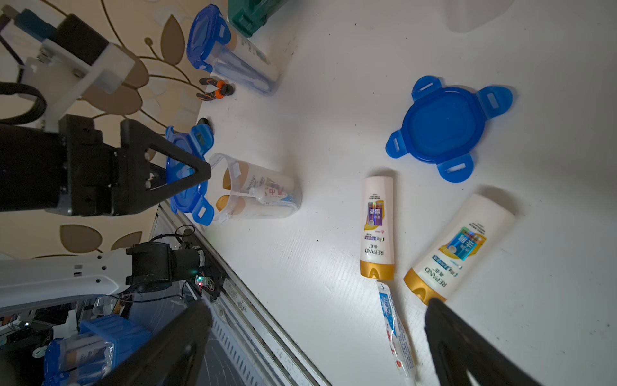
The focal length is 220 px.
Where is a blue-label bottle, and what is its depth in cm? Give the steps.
Pixel: (462, 246)
Opposite edges: (417, 296), (497, 204)
Span in the image = sqrt((497 - 417)^2 + (296 - 204)^2) = 122 px
Physical span ≈ 11.6 cm
Depth = focal length * physical span / span in the image = 220 * 11.6 / 122 = 20.9 cm
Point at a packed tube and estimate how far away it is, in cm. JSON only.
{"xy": [270, 194], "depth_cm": 31.0}
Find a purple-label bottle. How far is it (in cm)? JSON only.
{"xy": [376, 226], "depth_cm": 26.3}
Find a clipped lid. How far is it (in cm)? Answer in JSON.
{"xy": [204, 36], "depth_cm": 32.9}
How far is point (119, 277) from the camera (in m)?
0.37
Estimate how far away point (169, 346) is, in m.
0.07
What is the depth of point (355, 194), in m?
0.31
